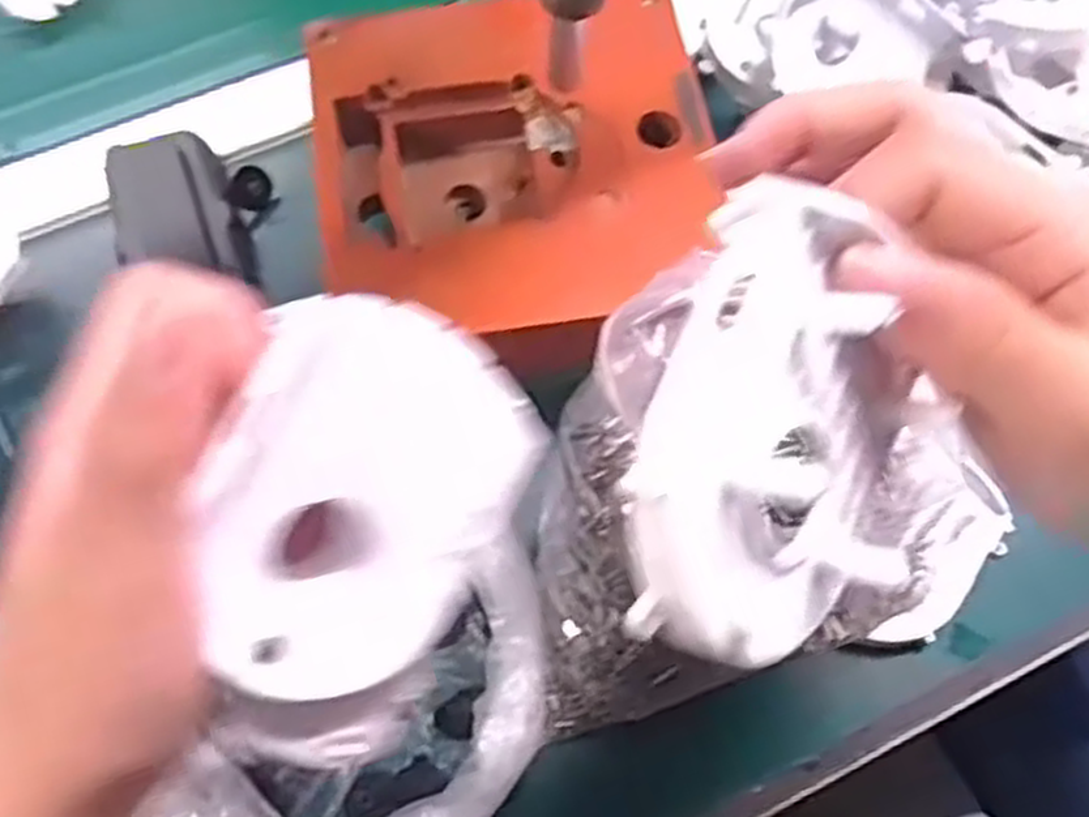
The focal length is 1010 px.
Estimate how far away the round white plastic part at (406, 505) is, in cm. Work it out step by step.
Endpoints: (440, 315), (255, 697)
Actual size ≈ 9.7 cm
Size in the image = √((440 − 255)² + (697 − 315)²) = 424 px
Distance = focal length × actual size ÷ size in the image = 1010 × 9.7 ÷ 424 = 23.1 cm
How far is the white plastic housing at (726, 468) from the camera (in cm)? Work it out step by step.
Endpoints: (760, 175), (773, 663)
Actual size ≈ 9.1 cm
Size in the image = √((773 − 760)² + (663 − 175)²) = 488 px
Distance = focal length × actual size ÷ size in the image = 1010 × 9.1 ÷ 488 = 18.8 cm
